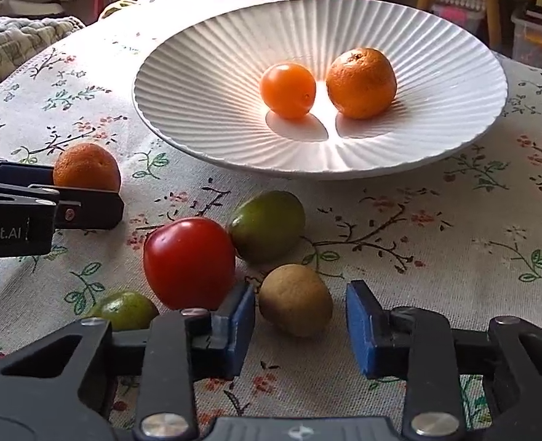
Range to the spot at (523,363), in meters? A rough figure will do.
0.07 meters
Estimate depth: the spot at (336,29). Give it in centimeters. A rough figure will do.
30 centimeters
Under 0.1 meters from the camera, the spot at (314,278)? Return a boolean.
false
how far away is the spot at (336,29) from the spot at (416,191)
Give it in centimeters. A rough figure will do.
15 centimeters
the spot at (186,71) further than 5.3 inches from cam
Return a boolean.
true
